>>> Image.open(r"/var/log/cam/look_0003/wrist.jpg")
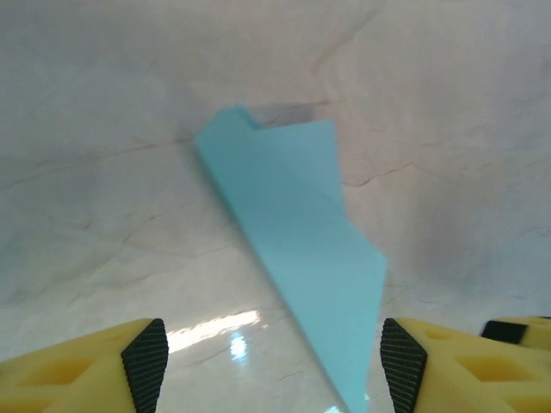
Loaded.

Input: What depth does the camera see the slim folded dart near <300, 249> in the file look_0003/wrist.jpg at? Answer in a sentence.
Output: In camera coordinates, the slim folded dart near <300, 249> in the file look_0003/wrist.jpg has a depth of 18.1 cm.
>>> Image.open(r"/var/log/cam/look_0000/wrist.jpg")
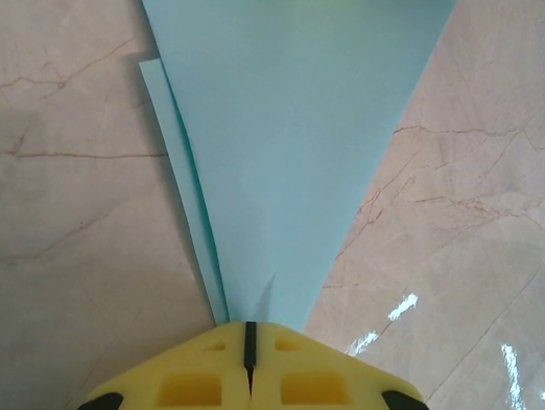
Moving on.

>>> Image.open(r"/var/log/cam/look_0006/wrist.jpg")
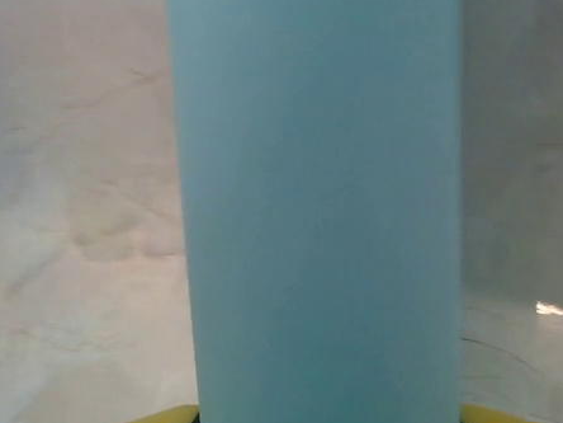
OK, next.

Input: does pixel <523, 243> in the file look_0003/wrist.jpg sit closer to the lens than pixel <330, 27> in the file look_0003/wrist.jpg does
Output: no
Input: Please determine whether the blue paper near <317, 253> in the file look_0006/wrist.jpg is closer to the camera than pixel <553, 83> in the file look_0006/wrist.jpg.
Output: yes
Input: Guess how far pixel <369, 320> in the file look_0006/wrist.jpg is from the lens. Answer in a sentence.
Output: The picture puts pixel <369, 320> in the file look_0006/wrist.jpg at a depth of 6.7 cm.
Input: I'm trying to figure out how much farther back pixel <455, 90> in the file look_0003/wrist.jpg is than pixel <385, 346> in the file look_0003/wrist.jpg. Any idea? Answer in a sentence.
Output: Behind pixel <385, 346> in the file look_0003/wrist.jpg, at a greater camera distance, sits pixel <455, 90> in the file look_0003/wrist.jpg, by 15.3 cm.
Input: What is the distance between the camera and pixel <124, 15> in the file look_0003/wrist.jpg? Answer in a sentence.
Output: Relative to the camera, pixel <124, 15> in the file look_0003/wrist.jpg sits at a depth of 12.7 cm.
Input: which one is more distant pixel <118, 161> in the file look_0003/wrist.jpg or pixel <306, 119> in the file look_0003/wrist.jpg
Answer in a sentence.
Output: Given pixel <118, 161> in the file look_0003/wrist.jpg and pixel <306, 119> in the file look_0003/wrist.jpg, the farther one from the lens is pixel <306, 119> in the file look_0003/wrist.jpg.
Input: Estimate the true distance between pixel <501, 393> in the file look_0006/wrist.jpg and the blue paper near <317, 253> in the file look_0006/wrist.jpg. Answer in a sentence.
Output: The segment joining pixel <501, 393> in the file look_0006/wrist.jpg and the blue paper near <317, 253> in the file look_0006/wrist.jpg has a length of 8.2 cm.
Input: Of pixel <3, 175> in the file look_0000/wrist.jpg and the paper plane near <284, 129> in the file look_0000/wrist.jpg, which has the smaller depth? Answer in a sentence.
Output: Looking at pixel <3, 175> in the file look_0000/wrist.jpg and the paper plane near <284, 129> in the file look_0000/wrist.jpg, what sits nearer the lens is pixel <3, 175> in the file look_0000/wrist.jpg.
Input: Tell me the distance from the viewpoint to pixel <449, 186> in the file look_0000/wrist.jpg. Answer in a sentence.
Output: Pixel <449, 186> in the file look_0000/wrist.jpg lies at roughly 14.9 cm from the camera.
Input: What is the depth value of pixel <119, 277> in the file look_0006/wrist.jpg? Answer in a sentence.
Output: The camera is separated from pixel <119, 277> in the file look_0006/wrist.jpg by 18.1 cm.
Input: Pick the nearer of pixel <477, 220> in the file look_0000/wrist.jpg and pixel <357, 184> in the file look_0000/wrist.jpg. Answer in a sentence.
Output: Of pixel <477, 220> in the file look_0000/wrist.jpg and pixel <357, 184> in the file look_0000/wrist.jpg, nearest the camera position is pixel <357, 184> in the file look_0000/wrist.jpg.
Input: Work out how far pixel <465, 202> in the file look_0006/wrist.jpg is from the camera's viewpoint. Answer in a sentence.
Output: The camera depth at pixel <465, 202> in the file look_0006/wrist.jpg is 10.8 cm.
